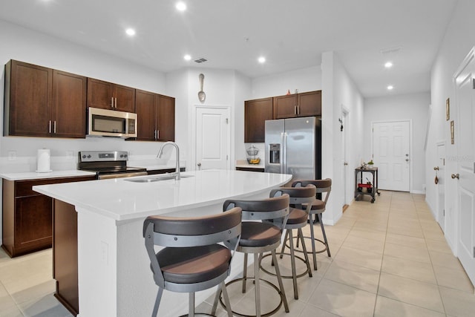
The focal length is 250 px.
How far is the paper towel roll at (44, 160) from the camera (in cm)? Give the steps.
Edges: (43, 148), (43, 172)
Physical size ≈ 31.0 cm
Size in pixels = 172 - 148 = 24 px
Distance from the camera = focal length * physical size / size in pixels = 250 * 31.0 / 24 = 322.9 cm
